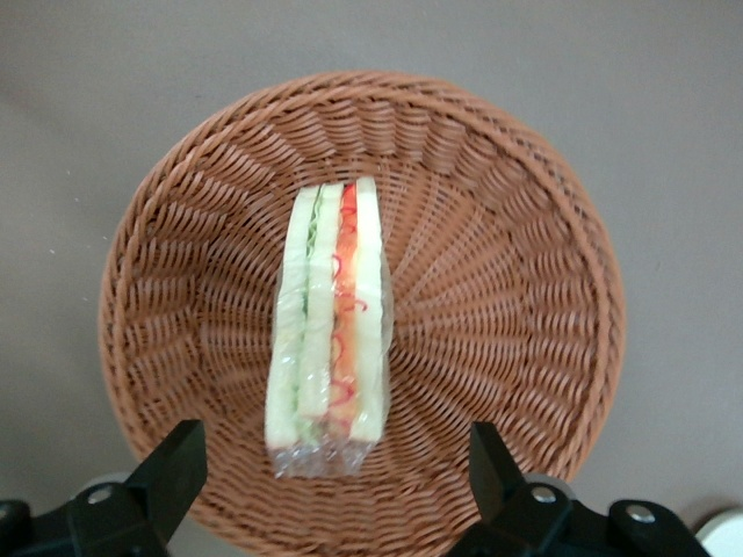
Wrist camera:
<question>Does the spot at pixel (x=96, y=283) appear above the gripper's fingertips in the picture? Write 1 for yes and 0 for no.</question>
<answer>1</answer>
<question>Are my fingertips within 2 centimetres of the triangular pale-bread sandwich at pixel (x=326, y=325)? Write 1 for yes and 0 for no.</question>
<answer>0</answer>
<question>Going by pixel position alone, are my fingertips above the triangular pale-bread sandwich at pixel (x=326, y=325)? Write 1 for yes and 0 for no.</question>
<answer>0</answer>
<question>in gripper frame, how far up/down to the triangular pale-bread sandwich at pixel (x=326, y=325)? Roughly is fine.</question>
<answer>up 1 inch</answer>
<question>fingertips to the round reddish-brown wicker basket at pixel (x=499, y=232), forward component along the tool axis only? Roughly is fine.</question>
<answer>5 inches</answer>
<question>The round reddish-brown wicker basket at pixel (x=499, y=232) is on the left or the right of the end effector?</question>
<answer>right</answer>
